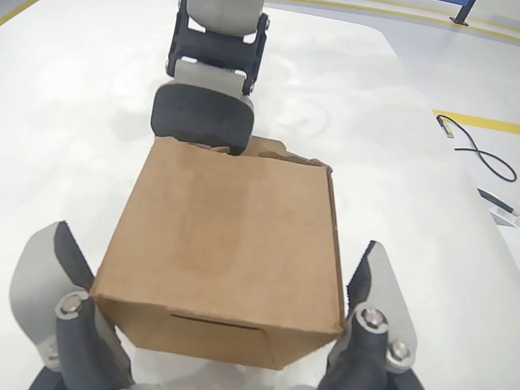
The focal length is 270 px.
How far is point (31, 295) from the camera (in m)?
0.081
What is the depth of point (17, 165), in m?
0.216
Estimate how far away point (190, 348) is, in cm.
12.4
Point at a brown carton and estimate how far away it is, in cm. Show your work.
Location: (221, 262)
Edges: (116, 229), (339, 265)
Span in the image = √((339 - 116)² + (265 - 229)²) = 226 px
Physical span ≈ 7.9 cm
Depth = focal length · physical span / span in the image = 270 · 7.9 / 226 = 9.4 cm
